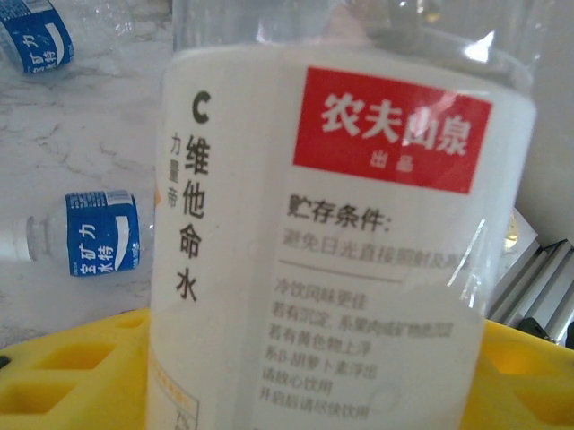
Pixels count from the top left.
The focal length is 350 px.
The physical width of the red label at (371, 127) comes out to 1.2 cm.
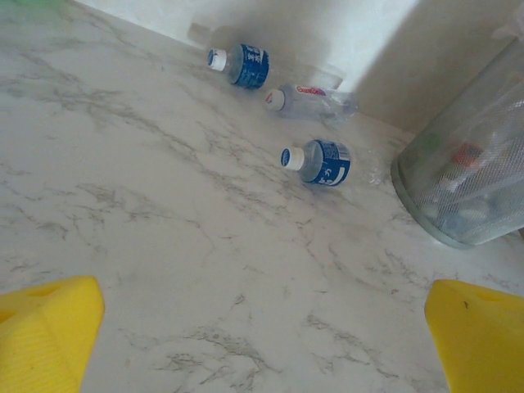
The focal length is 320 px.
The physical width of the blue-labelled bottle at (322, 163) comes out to 6.0 cm.
